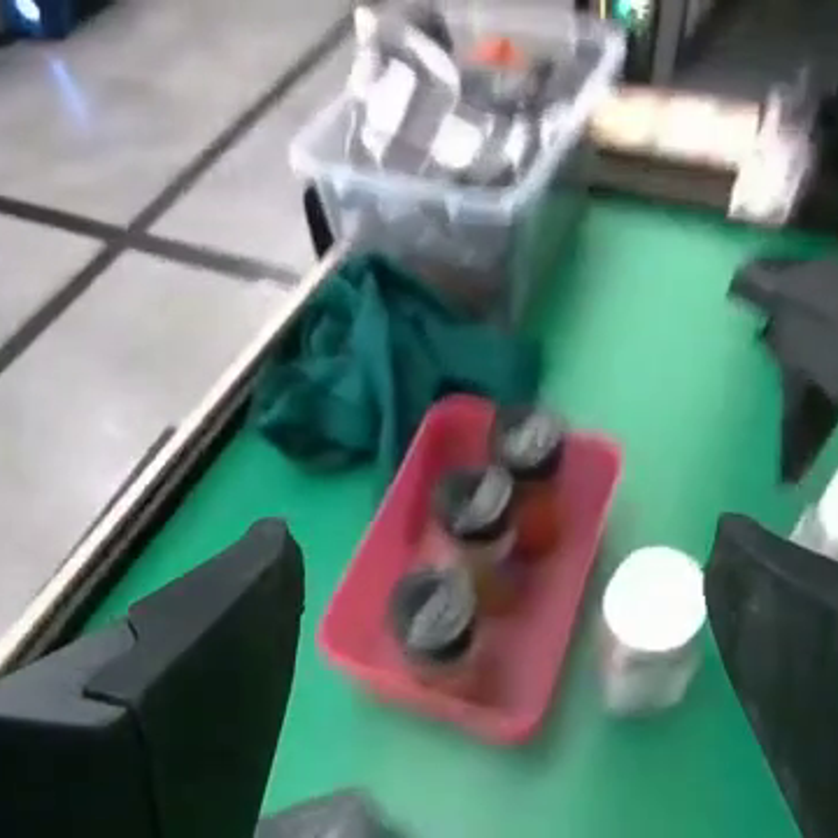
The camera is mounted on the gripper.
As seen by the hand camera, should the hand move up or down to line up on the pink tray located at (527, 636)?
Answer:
Down.
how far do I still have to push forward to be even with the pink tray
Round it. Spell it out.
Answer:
Twenty-nine centimetres.
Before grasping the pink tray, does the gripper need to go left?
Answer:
No.
